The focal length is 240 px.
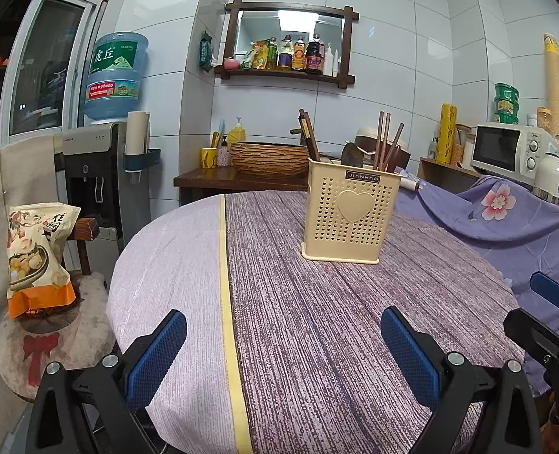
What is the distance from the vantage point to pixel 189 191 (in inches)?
41.52

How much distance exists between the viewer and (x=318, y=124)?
4.163ft

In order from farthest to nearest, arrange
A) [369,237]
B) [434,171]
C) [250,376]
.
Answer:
1. [434,171]
2. [369,237]
3. [250,376]

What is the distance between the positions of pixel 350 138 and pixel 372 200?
109.1 cm

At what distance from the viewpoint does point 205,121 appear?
119.1 centimetres

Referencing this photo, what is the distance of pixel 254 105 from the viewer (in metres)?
1.25

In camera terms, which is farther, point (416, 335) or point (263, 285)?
point (263, 285)

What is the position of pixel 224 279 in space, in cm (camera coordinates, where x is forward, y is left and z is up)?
(31.0, 7.4, -7.0)

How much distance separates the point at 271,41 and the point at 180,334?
56.00 inches

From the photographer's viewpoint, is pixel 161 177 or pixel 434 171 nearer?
pixel 161 177

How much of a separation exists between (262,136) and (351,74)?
0.64m

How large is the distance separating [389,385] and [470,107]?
5.019ft

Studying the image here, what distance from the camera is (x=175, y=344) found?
9.2cm

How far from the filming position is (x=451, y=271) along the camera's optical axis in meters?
0.37

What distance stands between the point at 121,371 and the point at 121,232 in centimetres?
98.5

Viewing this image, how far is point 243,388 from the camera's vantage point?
0.536ft

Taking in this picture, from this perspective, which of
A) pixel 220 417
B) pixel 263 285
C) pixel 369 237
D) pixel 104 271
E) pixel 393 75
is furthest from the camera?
pixel 393 75

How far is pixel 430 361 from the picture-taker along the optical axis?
61 mm

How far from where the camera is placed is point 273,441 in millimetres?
120

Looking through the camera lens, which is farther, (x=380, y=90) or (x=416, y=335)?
(x=380, y=90)

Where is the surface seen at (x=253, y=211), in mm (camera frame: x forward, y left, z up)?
(576, 63, 38)

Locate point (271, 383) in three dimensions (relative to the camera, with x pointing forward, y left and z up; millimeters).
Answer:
(171, 7, -131)

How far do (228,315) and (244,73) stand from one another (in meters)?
1.31
